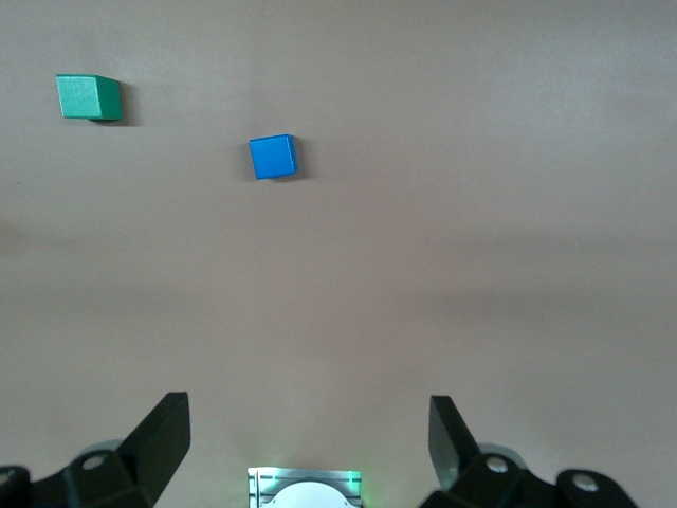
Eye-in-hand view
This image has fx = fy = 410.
Prompt: For this image, determine the depth of the surface at (640, 211).
Response: That's 22.8 inches.

Prompt: Give me the depth of the surface at (66, 132).
Response: Around 21.5 inches.

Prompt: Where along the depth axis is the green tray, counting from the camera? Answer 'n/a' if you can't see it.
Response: n/a

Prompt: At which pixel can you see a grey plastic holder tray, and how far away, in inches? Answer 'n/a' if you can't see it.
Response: n/a

